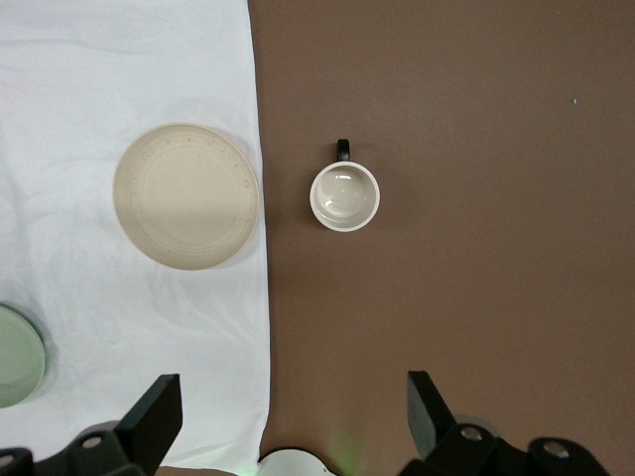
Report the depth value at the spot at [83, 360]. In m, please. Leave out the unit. 0.672
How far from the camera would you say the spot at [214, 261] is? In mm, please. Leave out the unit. 612
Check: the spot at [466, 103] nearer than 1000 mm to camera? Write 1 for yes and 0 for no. 1
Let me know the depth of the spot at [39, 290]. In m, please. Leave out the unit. 0.647
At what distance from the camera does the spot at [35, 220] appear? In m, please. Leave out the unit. 0.623
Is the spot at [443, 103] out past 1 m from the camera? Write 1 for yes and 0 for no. 0
